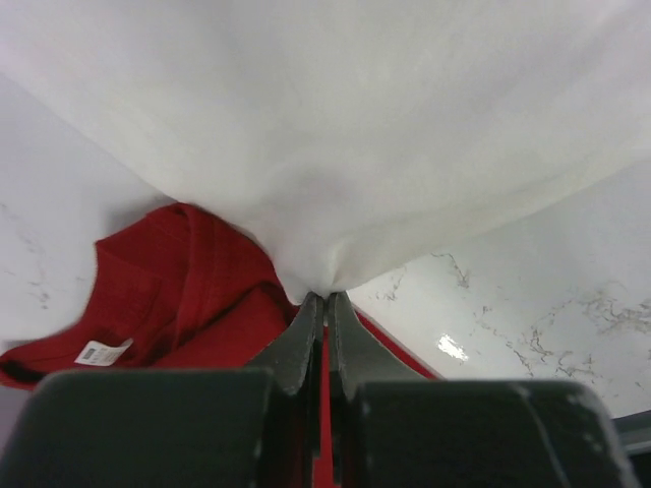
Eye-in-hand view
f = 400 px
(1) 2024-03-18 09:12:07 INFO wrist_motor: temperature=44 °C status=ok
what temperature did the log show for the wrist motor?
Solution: 44 °C
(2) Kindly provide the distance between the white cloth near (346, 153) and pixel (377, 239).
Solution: roughly 3.7cm
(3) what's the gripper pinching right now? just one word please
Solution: cloth
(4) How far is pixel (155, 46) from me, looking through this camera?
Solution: roughly 11.9cm
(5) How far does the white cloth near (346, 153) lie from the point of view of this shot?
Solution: roughly 13.4cm
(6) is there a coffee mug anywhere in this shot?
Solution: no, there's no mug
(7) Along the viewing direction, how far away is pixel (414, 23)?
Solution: roughly 10.9cm
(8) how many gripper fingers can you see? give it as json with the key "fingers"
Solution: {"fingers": 2}
